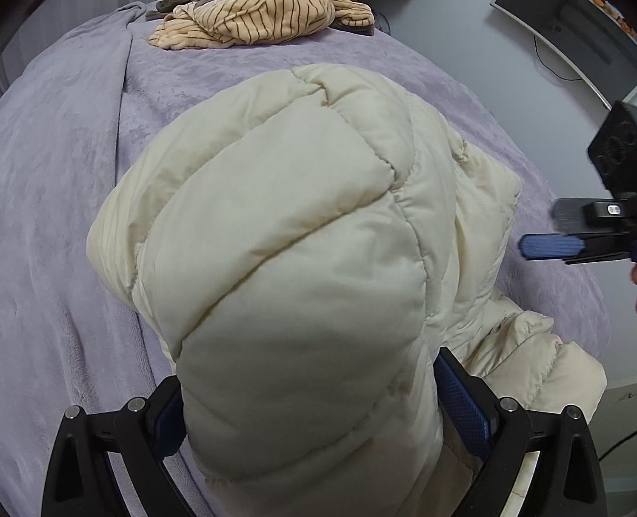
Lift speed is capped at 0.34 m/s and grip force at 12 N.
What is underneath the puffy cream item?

A soft lavender bed cover

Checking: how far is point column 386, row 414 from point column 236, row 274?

Approximately 2.3 inches.

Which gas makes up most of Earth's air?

Nitrogen

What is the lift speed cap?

The lift speed is capped at 0.34 m/s.

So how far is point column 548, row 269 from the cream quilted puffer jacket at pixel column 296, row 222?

Approximately 16.8 inches.

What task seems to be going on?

Handling or folding clothes

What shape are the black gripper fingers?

They are angular, with open triangular cutouts.

